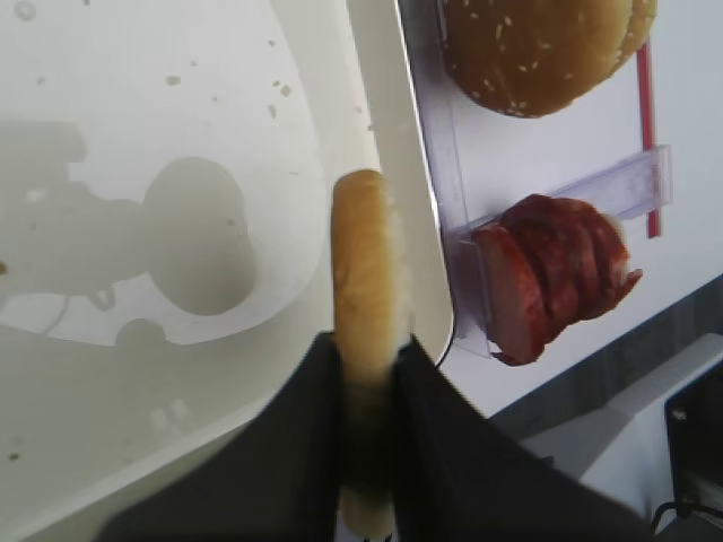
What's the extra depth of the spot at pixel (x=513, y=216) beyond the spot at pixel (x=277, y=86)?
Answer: 4.5 cm.
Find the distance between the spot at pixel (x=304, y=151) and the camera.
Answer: 23.1 cm.
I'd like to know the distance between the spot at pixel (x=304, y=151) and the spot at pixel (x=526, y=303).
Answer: 11.0 cm.
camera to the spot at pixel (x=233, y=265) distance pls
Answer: 22.4 cm.
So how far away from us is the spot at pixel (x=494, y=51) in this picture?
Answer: 20.4 cm.
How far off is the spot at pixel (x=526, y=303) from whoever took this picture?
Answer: 22.3 cm.
